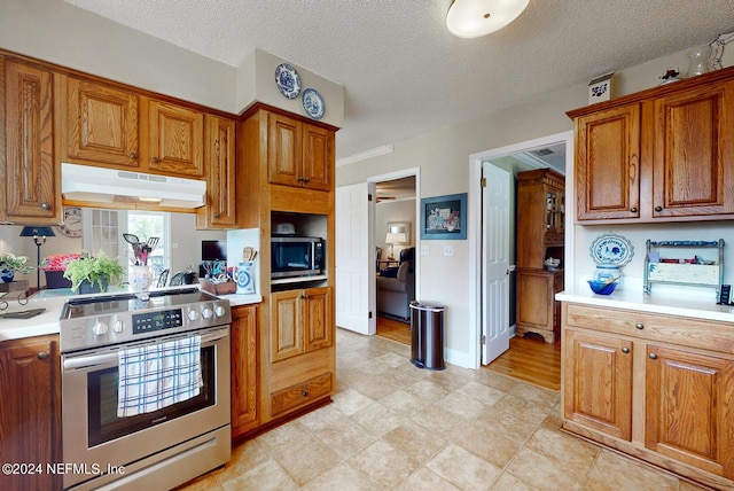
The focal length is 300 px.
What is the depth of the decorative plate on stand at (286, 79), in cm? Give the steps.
Edge pixels: (288, 63), (288, 99)
Physical span ≈ 25.4 cm
Apparent span = 99 - 63 = 36 px
Depth = focal length · physical span / apparent span = 300 · 25.4 / 36 = 211.7 cm
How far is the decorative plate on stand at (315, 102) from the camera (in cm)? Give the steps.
Edge pixels: (307, 88), (320, 119)
Physical span ≈ 26.0 cm
Apparent span = √((320 - 307)² + (119 - 88)²) = 34 px
Depth = focal length · physical span / apparent span = 300 · 26.0 / 34 = 229.4 cm
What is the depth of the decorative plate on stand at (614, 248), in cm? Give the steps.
Edge pixels: (589, 250), (634, 250)
Physical span ≈ 33.5 cm
Apparent span = 634 - 589 = 45 px
Depth = focal length · physical span / apparent span = 300 · 33.5 / 45 = 223.3 cm
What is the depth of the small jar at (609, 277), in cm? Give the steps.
Edge pixels: (594, 276), (622, 276)
Physical span ≈ 20.7 cm
Apparent span = 622 - 594 = 28 px
Depth = focal length · physical span / apparent span = 300 · 20.7 / 28 = 221.8 cm
